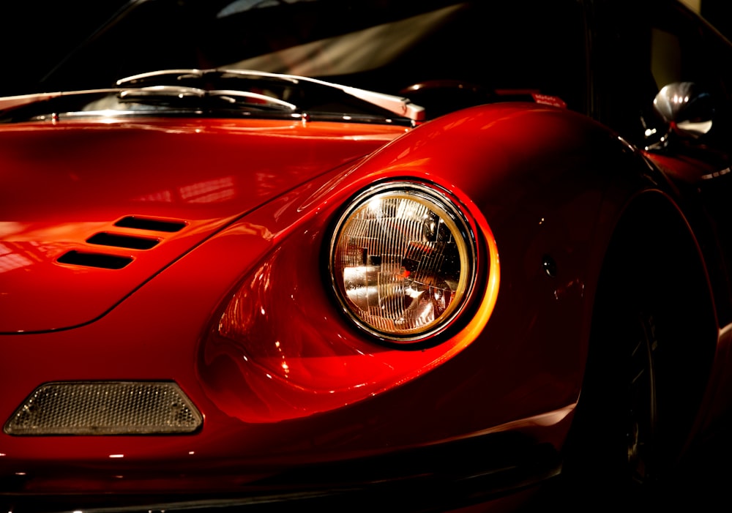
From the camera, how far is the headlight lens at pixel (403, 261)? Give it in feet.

5.2 ft.

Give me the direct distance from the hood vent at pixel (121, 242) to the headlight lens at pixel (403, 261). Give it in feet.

1.1 ft.

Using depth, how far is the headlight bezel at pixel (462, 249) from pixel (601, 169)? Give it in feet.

0.9 ft.

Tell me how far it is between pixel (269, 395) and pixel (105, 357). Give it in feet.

0.6 ft.

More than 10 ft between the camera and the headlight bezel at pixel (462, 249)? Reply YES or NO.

NO.

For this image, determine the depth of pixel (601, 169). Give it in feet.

5.8 ft.

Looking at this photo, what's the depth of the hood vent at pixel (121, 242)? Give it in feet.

5.4 ft.

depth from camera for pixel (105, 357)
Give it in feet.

5.0 ft.

